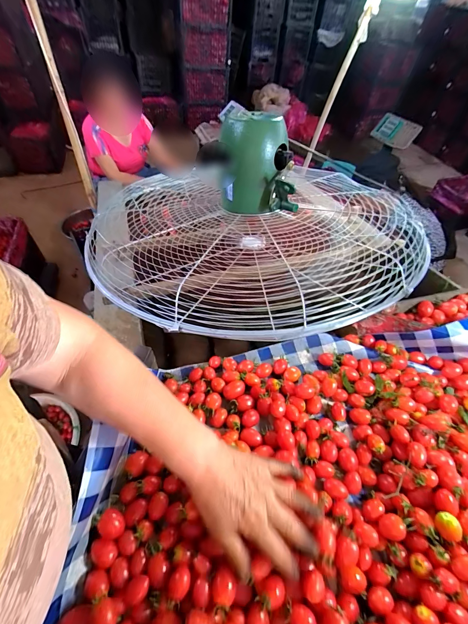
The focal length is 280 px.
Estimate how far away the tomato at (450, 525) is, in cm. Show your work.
Edges: (439, 511), (459, 542)
Real size ≈ 4.3 cm
Apparent size = sqrt((459 - 439)^2 + (542 - 511)^2) = 37 px
Depth = focal length * real size / apparent size = 280 * 4.3 / 37 = 32.5 cm
